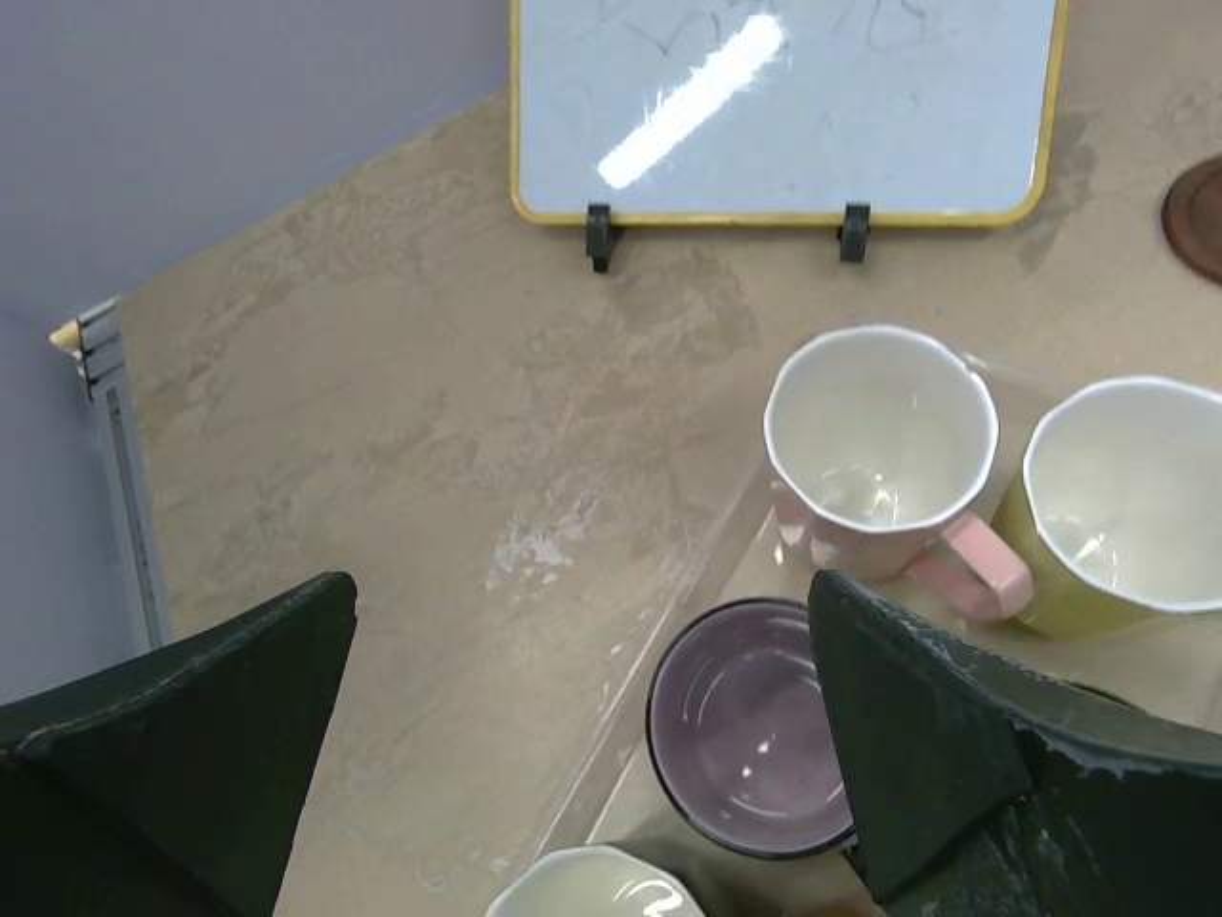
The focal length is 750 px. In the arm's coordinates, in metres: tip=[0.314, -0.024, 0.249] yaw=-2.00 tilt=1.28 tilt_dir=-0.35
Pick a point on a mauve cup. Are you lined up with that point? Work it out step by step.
Mauve cup: at (736, 717)
Where the gripper would land if lowered vertically: (695, 699)
Gap right in the picture ≈ 0.013 m
Gap up in the picture ≈ -0.005 m
Picture right, in the arm's axes = (cos(yaw), sin(yaw)) = (cos(-2.00), sin(-2.00)) = (-0.416, -0.909)
Picture up, in the arm's axes = (-sin(yaw), cos(yaw)) = (0.909, -0.416)
Move = gap right × picture right + gap up × picture up = 0.013 × (-0.416, -0.909) + (-0.005) × (0.909, -0.416) = (-0.010, -0.010) m
Goal = tip + move = (0.314, -0.024) + (-0.010, -0.010) = (0.304, -0.034) m
Length of the move = √((-0.010)² + (-0.010)²) = 0.014 m
Lined up (within 0.02 m)? 0.014 < 0.02, so yes
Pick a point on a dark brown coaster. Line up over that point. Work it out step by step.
Dark brown coaster: at (1190, 190)
Where the gripper would land if lowered vertically: (695, 699)
Gap right in the picture ≈ 0.271 m
Gap up in the picture ≈ 0.260 m
Picture right, in the arm's axes = (cos(yaw), sin(yaw)) = (cos(-2.00), sin(-2.00)) = (-0.416, -0.909)
Picture up, in the arm's axes = (-sin(yaw), cos(yaw)) = (0.909, -0.416)
Move = gap right × picture right + gap up × picture up = 0.271 × (-0.416, -0.909) + 0.260 × (0.909, -0.416) = (0.124, -0.354) m
Goal = tip + move = (0.314, -0.024) + (0.124, -0.354) = (0.438, -0.378) m
Length of the move = √(0.124² + (-0.354)²) = 0.375 m
Already lined up (within 0.02 m)? 0.375 ≥ 0.02, so no
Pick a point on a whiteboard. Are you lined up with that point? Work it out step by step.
Whiteboard: at (659, 109)
Where the gripper would land if lowered vertically: (695, 699)
Gap right in the picture ≈ -0.006 m
Gap up in the picture ≈ 0.327 m
Picture right, in the arm's axes = (cos(yaw), sin(yaw)) = (cos(-2.00), sin(-2.00)) = (-0.416, -0.909)
Picture up, in the arm's axes = (-sin(yaw), cos(yaw)) = (0.909, -0.416)
Move = gap right × picture right + gap up × picture up = -0.006 × (-0.416, -0.909) + 0.327 × (0.909, -0.416) = (0.300, -0.131) m
Goal = tip + move = (0.314, -0.024) + (0.300, -0.131) = (0.614, -0.155) m
Length of the move = √(0.300² + (-0.131)²) = 0.327 m
Lined up (within 0.02 m)? 0.327 ≥ 0.02, so no
